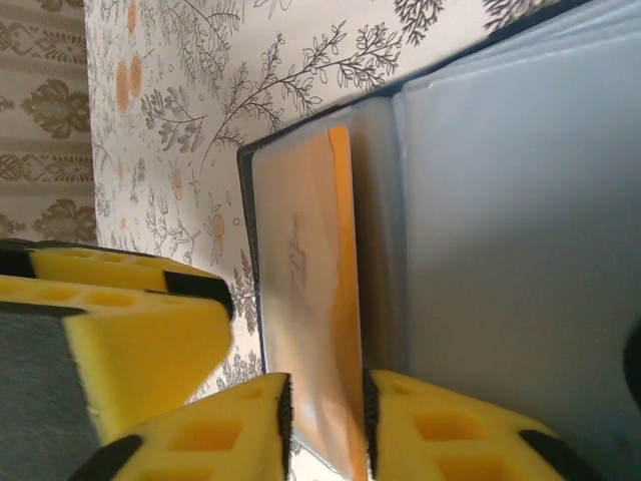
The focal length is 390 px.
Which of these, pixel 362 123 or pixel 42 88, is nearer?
pixel 362 123

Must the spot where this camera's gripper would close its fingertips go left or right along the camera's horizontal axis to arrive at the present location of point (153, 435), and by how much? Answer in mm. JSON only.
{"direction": "left", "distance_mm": 29}

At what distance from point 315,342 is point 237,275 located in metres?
0.07

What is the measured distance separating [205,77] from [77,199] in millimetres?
410

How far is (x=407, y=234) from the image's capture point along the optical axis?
0.328ft

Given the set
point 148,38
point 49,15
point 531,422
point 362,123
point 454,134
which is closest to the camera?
point 531,422

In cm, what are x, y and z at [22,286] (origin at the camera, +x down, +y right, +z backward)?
(1.1, -7.1, -9.1)

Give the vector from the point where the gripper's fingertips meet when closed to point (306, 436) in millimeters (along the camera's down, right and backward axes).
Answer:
(28, -7, -34)

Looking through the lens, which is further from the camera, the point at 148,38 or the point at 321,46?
the point at 148,38

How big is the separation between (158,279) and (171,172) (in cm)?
12.3

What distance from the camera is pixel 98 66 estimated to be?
0.36 m

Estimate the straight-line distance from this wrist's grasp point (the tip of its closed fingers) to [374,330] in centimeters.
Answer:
2.5

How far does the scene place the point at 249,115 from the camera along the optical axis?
15.6 cm

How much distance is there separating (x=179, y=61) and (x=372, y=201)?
0.524ft

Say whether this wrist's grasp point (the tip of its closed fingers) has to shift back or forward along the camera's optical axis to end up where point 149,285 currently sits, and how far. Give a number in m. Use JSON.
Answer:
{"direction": "forward", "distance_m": 0.035}

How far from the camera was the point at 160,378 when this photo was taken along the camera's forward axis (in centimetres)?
8.8

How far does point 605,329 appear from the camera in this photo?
6.8 cm

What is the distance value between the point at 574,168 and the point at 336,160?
0.05 metres

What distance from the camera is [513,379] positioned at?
81 mm

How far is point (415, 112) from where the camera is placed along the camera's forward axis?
9.5 cm

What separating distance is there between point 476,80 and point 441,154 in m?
0.02

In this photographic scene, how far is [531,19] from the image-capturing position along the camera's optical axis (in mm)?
72

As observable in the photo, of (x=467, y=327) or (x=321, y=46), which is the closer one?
(x=467, y=327)

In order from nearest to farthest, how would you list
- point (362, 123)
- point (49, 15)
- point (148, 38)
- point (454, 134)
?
point (454, 134), point (362, 123), point (148, 38), point (49, 15)

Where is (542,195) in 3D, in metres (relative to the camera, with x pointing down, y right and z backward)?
(-0.008, 0.042, -0.074)

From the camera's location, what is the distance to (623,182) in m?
0.06

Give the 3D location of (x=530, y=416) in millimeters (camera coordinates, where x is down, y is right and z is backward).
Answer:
(36, 42, -79)
